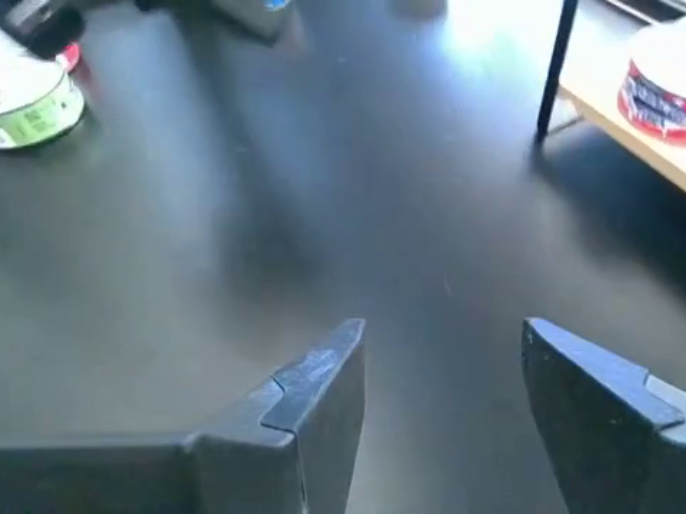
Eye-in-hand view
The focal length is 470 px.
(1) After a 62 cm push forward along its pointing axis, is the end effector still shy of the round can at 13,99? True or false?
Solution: false
